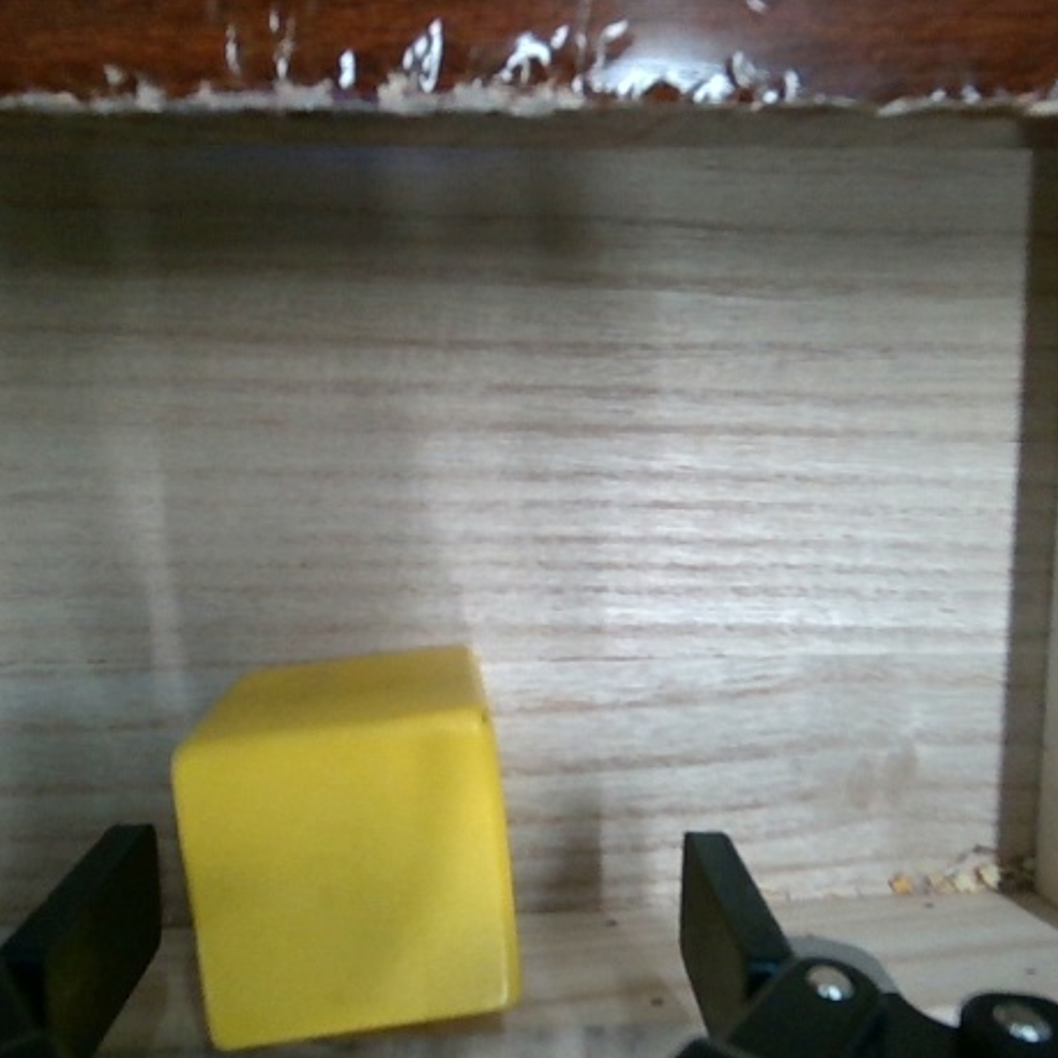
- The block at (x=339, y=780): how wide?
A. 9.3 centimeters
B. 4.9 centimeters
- B
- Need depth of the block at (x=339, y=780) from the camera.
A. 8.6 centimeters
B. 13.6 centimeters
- B
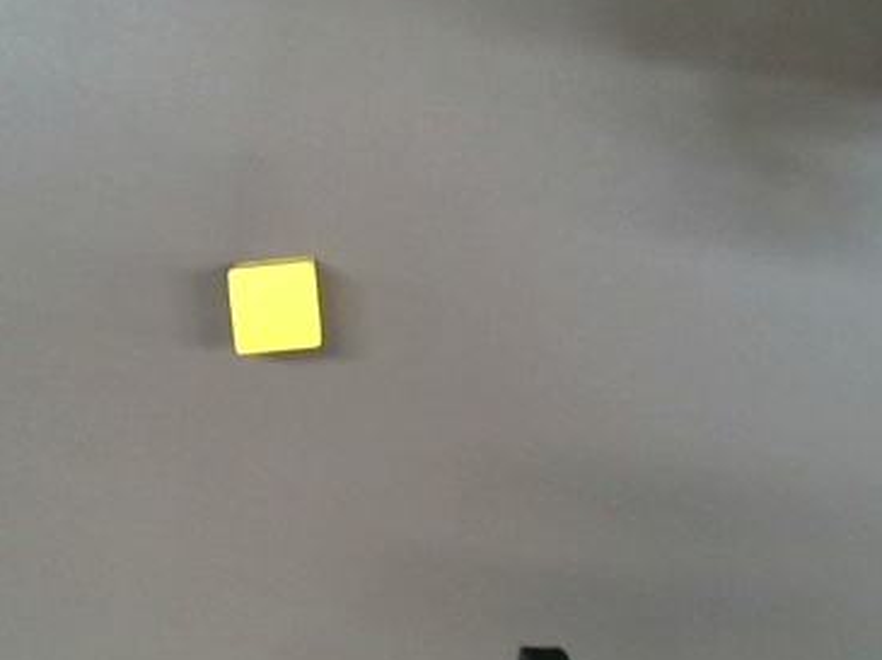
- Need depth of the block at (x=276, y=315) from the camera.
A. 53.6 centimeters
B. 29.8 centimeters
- A
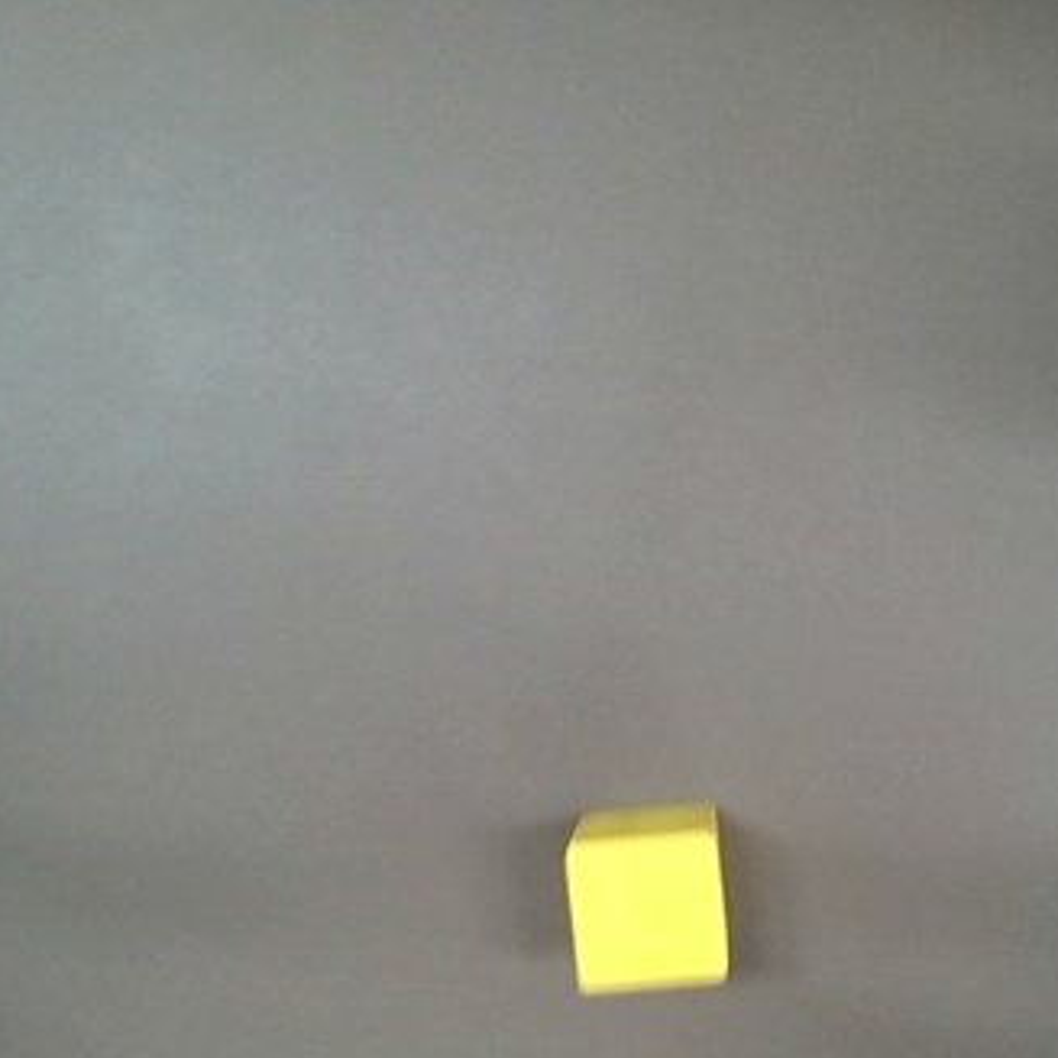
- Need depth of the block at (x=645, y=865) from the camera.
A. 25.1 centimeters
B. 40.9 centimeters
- B
